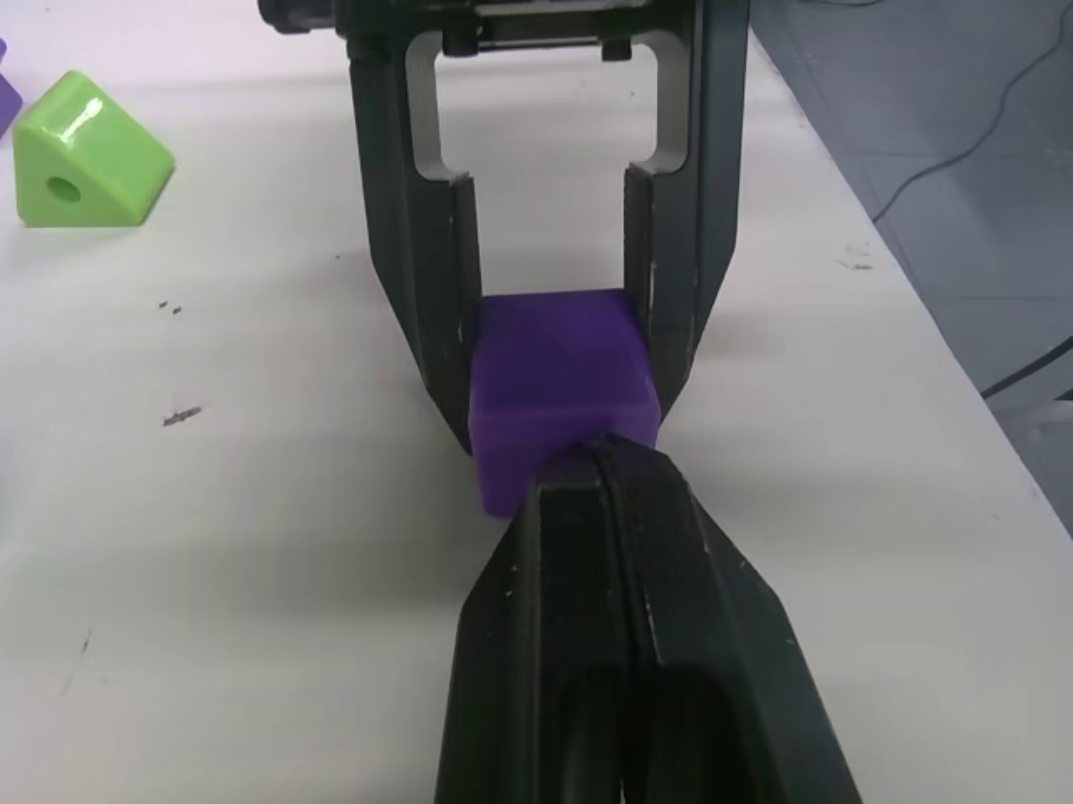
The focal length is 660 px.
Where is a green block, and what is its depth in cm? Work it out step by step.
Location: (91, 168)
Endpoints: (31, 225), (128, 116)
Span in the image = √((128 - 31)² + (225 - 116)²) = 146 px
Physical span ≈ 3.9 cm
Distance = focal length · physical span / span in the image = 660 · 3.9 / 146 = 17.6 cm
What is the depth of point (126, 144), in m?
0.177
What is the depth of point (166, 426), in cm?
13.5
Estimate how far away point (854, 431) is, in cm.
13.0
